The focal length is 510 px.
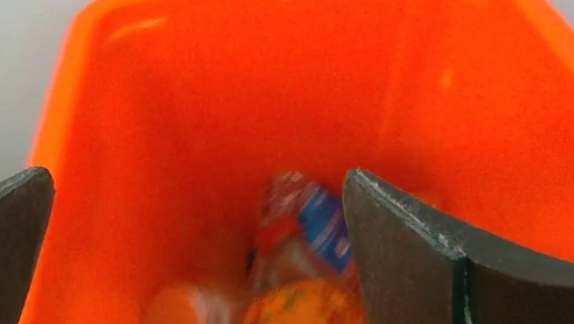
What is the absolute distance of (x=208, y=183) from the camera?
49.3 centimetres

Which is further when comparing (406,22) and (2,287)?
(406,22)

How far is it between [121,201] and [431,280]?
0.896ft

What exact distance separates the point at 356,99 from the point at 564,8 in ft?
0.616

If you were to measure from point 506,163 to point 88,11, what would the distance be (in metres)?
0.299

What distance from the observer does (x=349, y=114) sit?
0.453 meters

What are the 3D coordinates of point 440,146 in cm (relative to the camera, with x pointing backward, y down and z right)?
(-43.0, -1.4, 12.2)

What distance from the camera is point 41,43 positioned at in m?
0.384

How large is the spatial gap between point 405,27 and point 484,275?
340mm

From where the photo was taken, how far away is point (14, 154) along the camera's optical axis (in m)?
0.469

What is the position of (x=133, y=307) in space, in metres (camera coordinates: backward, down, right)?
(-0.324, 0.094, -0.099)

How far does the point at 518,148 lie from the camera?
332 mm

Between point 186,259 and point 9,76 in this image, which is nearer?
point 9,76

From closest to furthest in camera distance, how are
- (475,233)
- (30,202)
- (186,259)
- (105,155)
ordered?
(475,233) < (30,202) < (105,155) < (186,259)

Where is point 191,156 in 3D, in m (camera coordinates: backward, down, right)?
(-0.464, -0.005, -0.089)

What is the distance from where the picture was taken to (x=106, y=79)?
334 millimetres

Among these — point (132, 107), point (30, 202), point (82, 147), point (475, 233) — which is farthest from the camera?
point (132, 107)

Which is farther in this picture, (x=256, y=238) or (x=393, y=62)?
(x=256, y=238)

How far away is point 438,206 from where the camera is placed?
0.450 m

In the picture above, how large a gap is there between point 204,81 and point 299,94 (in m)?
0.082

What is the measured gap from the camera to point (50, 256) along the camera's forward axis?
22.5 cm

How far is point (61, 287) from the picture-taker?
23.0 cm

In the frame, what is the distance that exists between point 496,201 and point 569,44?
0.376 feet
